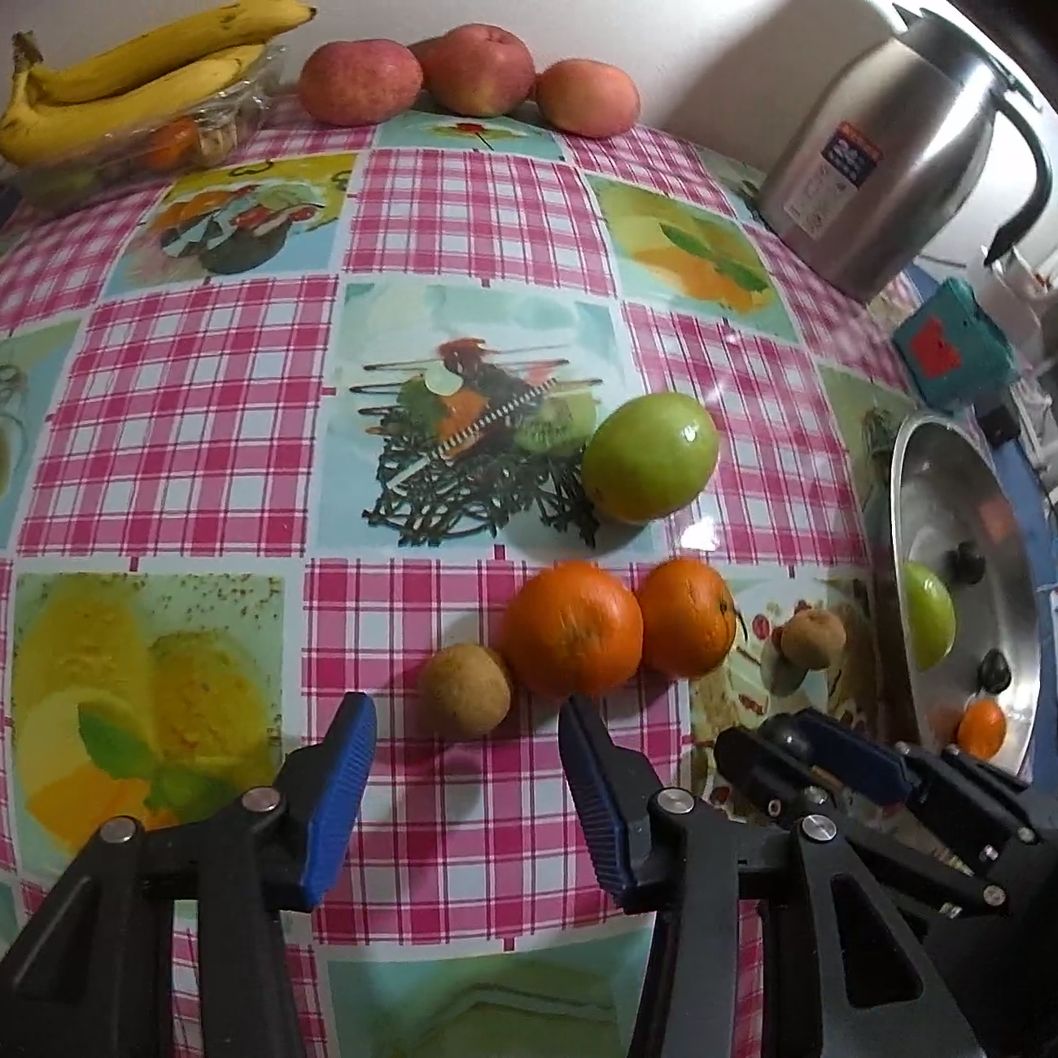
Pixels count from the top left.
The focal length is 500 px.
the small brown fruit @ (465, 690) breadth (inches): 1.0
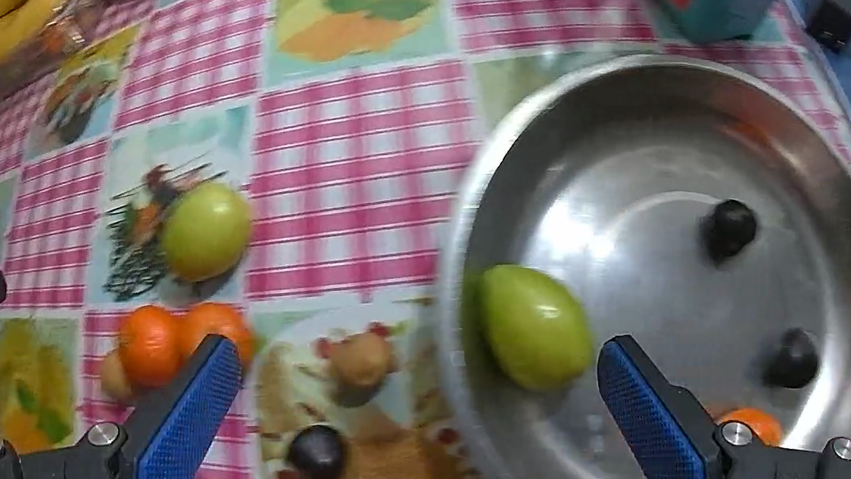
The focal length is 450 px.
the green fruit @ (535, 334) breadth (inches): 1.5
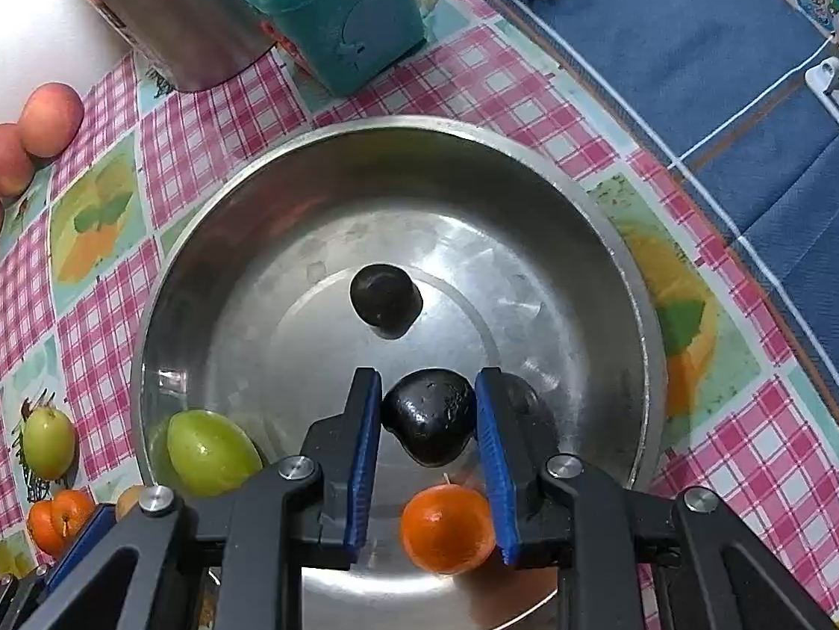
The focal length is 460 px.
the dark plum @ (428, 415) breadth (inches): 1.0
